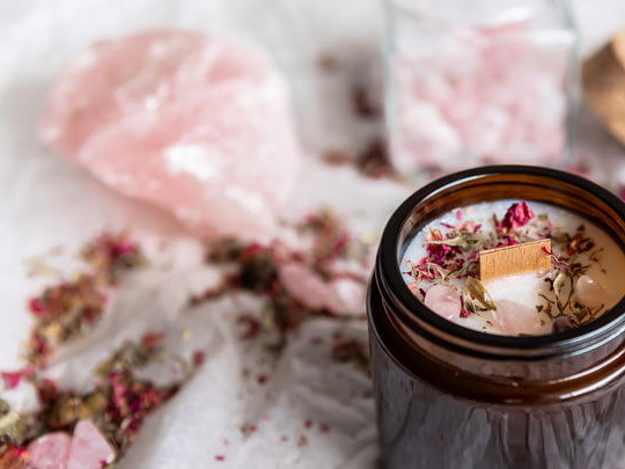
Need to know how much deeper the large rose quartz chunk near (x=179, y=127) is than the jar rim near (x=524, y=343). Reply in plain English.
Looks like 12.8 centimeters.
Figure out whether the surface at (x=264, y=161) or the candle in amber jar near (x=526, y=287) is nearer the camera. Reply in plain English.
The candle in amber jar near (x=526, y=287).
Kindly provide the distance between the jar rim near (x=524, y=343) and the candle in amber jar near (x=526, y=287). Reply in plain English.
Close to 3.1 centimeters.
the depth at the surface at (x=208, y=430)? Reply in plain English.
I'd estimate 40.5 centimeters.
